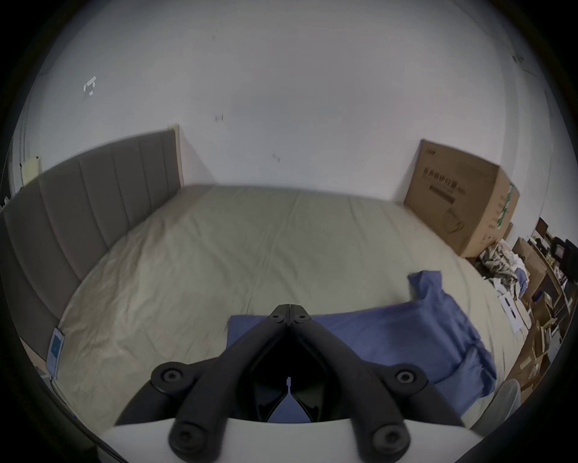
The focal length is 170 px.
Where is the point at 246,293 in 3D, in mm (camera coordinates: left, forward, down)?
(95, 353, 135)

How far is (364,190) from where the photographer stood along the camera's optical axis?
3.333 ft

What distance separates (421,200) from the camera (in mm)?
872

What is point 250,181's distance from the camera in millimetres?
961

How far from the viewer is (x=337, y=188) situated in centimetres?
100.3

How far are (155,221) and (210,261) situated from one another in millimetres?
373

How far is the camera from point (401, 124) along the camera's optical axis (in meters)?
0.764

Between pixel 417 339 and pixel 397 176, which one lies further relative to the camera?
pixel 397 176

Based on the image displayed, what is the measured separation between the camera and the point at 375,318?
0.316m

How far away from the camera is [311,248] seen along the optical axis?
0.512 meters

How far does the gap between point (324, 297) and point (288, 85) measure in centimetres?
96.2

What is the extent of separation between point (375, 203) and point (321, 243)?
62.0cm

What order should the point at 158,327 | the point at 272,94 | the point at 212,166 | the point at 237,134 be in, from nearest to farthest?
1. the point at 158,327
2. the point at 272,94
3. the point at 237,134
4. the point at 212,166

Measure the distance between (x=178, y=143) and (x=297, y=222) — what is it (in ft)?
2.768

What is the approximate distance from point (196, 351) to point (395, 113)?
1.321 m

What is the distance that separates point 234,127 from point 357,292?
94.6 cm

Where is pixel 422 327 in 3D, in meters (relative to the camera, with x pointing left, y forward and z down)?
(-0.314, 0.281, 0.225)

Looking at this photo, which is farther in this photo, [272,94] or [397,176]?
[397,176]

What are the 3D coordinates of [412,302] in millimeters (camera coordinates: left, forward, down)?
(-321, 347, 183)

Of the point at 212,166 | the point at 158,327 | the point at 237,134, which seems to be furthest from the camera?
the point at 212,166

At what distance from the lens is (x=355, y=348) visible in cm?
26.0

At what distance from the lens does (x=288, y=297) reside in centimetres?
35.8

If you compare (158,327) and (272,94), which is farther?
(272,94)
